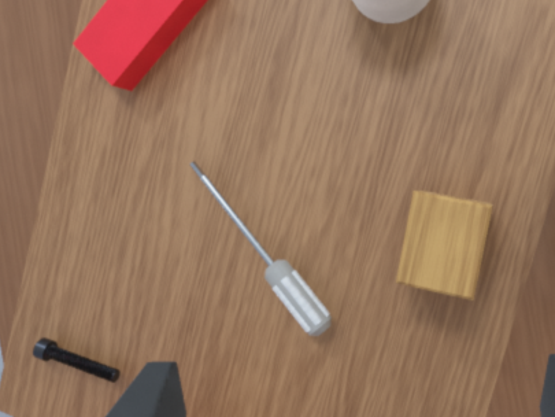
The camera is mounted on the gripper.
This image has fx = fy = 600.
Operator: Depth-wise, which is further back, the block near (444, 243) or the bolt near (73, 360)?
Robot: The bolt.
Operator: Need depth of the surface at (361, 287) from the camera. A rough figure will do. Write numbers in words.
Robot: Thirty-one centimetres.
Operator: What's the depth of the screwdriver near (280, 275) in this frame? A rough figure will do. Write numbers in words.
Robot: Thirty-one centimetres.
Operator: Estimate how far from the lens the surface at (291, 159) is. A rough figure will do. Write numbers in words.
Robot: Thirty-two centimetres.
Operator: Give the depth of the surface at (11, 347) relative to the camera. A rough figure will do. Write numbers in words.
Robot: Thirty-eight centimetres.
Operator: Who's farther from the camera here, the surface at (165, 159) or the surface at (444, 107)?
Robot: The surface at (165, 159).
Operator: So how far away from us is the surface at (237, 139) in this picture? A rough figure will do. Write numbers in words.
Robot: Thirty-three centimetres.
Operator: Distance from the bolt near (73, 360) to the screwdriver near (280, 275)? A rough figure will do. Write numbers in words.
Robot: Fourteen centimetres.
